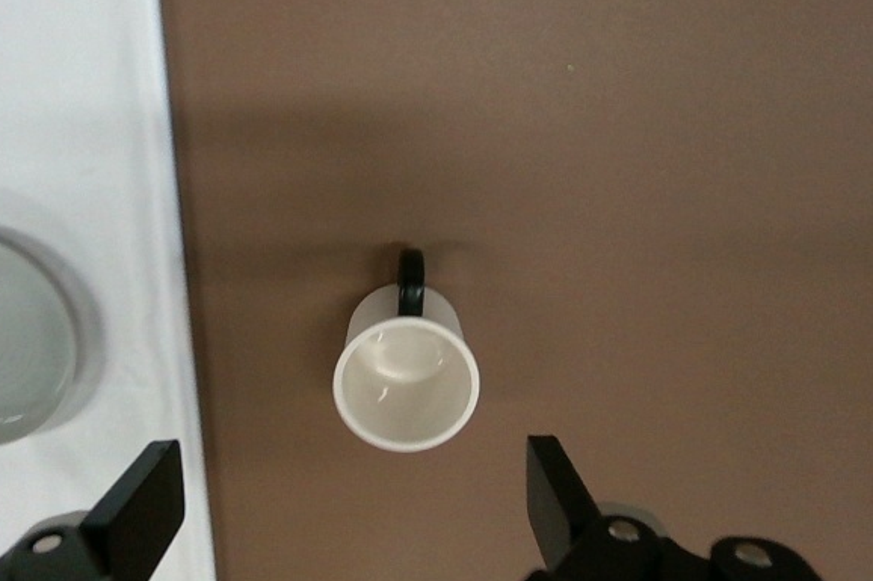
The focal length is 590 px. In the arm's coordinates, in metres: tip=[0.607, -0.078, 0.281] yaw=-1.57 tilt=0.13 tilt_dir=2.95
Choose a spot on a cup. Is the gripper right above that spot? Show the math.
Cup: pixel (408, 376)
Going straight down, the gripper lands at: (383, 224)
Error right in the image ≈ 0.018 m
Error up in the image ≈ -0.122 m
Image right, in the arm's axes = (cos(yaw), sin(yaw)) = (cos(-1.57), sin(-1.57)) = (0.001, -1.000)
Image up, in the arm's axes = (-sin(yaw), cos(yaw)) = (1.000, 0.001)
Move = error right × image right + error up × image up = 0.018 × (0.001, -1.000) + (-0.122) × (1.000, 0.001) = (-0.122, -0.018) m
New position = tip + move = (0.607, -0.078) + (-0.122, -0.018) = (0.485, -0.096) m
Distance to move = √((-0.122)² + (-0.018)²) = 0.123 m
Lined up (within 0.02 m)? 0.123 ≥ 0.02, so no
